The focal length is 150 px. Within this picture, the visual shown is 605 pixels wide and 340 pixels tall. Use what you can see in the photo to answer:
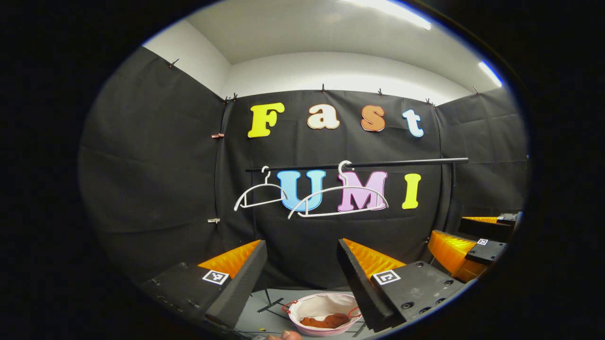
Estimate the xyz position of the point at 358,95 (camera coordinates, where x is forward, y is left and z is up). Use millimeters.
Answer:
(1046, -465, 717)

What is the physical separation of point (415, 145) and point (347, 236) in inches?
36.60

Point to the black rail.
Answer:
[406, 163]

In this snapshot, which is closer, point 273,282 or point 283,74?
point 273,282

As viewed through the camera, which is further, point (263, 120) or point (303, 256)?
point (263, 120)

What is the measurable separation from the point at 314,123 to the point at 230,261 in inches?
43.36

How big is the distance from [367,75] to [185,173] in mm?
1799

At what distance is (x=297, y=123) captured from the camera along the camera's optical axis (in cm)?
107.7

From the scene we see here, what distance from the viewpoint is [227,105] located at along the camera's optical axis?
1.159 m

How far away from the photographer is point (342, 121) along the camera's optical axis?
1047mm

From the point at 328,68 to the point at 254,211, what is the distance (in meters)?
1.637

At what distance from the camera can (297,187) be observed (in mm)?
1022

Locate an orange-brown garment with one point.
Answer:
(326, 321)

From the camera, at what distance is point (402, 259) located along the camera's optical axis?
2.777 ft

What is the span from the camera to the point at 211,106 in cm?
100.2

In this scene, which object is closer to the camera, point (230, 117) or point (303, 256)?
point (303, 256)

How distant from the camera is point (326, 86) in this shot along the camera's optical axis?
1140 mm

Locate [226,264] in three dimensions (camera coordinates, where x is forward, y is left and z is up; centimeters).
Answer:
(9.1, 6.3, -8.7)

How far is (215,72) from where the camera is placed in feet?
4.073

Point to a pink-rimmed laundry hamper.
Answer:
(302, 306)
